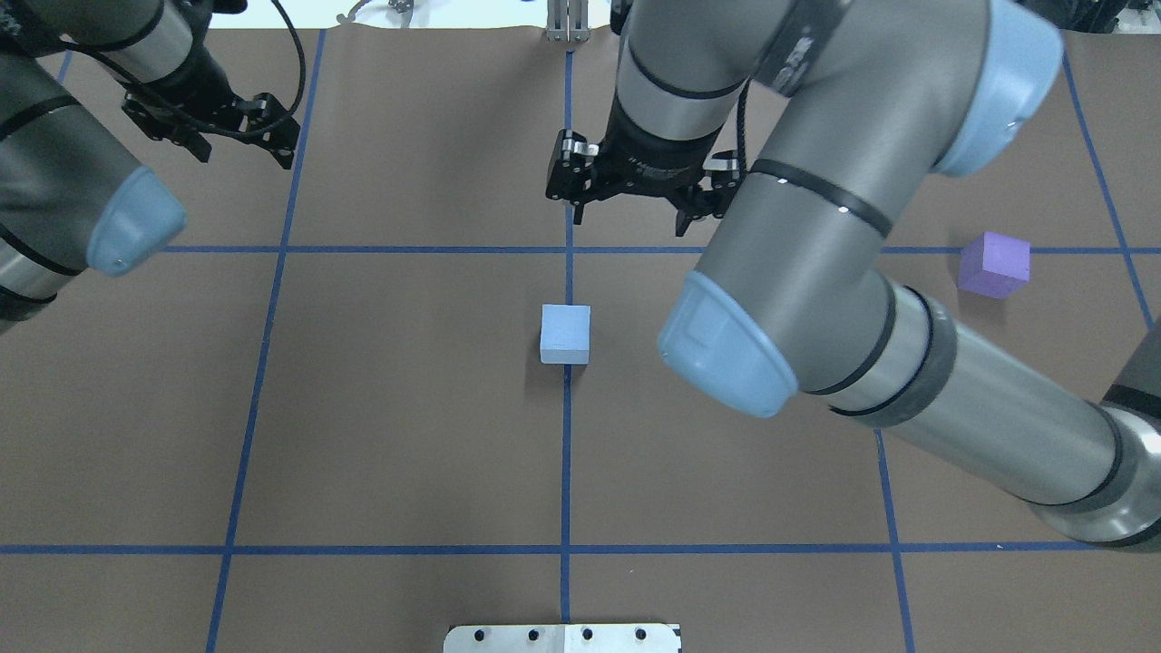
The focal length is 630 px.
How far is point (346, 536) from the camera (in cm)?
76.0
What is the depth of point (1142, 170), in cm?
95.6
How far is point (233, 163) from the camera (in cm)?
94.0
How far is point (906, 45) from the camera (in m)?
0.273
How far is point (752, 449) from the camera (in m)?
0.803
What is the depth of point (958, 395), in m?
0.337
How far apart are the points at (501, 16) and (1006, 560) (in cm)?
116.9
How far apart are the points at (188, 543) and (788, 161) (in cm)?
80.4
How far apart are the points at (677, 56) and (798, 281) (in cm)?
13.3
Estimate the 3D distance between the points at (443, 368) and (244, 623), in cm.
36.6
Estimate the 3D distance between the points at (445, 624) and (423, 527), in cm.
11.2
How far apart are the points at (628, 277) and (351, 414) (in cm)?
41.1
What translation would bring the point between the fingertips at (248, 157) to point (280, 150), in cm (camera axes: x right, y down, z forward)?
5.6, 0.4, -4.3
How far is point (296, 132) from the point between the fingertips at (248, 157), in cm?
8.9
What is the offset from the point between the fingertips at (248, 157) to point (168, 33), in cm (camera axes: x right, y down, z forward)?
4.1, -4.5, -19.5
